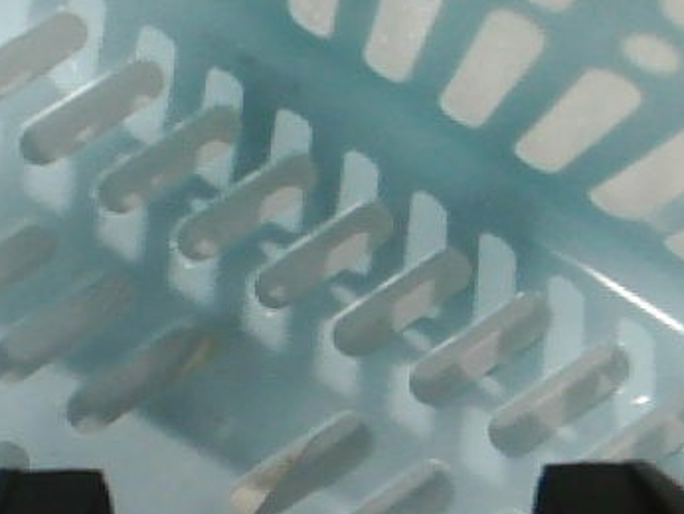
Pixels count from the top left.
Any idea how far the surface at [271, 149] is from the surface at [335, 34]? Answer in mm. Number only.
36
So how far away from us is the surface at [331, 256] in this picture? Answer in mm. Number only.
234
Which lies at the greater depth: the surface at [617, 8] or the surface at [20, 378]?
surface at [20, 378]
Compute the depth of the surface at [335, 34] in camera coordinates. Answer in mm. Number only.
211
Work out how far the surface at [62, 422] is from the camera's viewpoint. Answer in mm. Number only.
225
